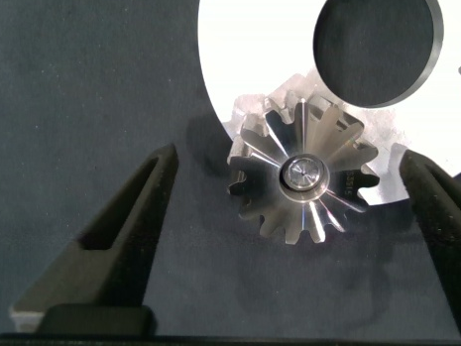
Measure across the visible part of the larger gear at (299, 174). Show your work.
Physical size ≈ 5.1 cm
Edges: (264, 235), (338, 108)
Size in the image = √((338 - 264)² + (235 - 108)²) = 147 px
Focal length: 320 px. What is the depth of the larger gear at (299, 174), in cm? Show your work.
Depth = focal length · physical size / size in the image = 320 · 5.1 / 147 = 11.1 cm
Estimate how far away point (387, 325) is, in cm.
18.3
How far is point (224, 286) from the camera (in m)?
0.17
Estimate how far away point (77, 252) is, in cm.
7.6
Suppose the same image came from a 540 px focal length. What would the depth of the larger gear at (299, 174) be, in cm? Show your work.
Depth = focal length · physical size / size in the image = 540 · 5.1 / 147 = 18.7 cm
